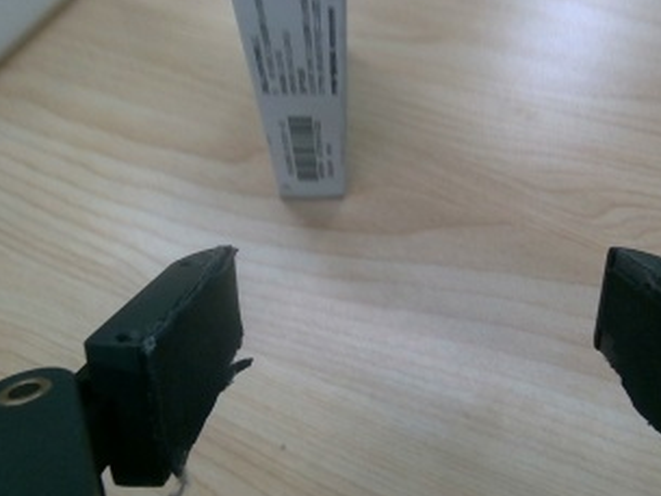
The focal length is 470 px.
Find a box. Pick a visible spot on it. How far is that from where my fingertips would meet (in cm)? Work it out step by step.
Where the fingertips would meet: pixel (417, 274), depth ≈ 11.2 cm
Box: pixel (295, 96), depth ≈ 14.8 cm
Ahead = object depth − fingertip depth = 14.8 − 11.2 = 3.6 cm
Right of the fingertips ≈ -3.5 cm
Down from the fingertips ≈ -5.4 cm
Total distance = √(ahead² + right² + down²) = √(3.6² + (-3.5)² + (-5.4)²) = 7.4 cm
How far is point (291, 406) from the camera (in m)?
0.16
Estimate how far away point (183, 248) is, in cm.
18.7
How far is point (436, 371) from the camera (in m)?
0.17
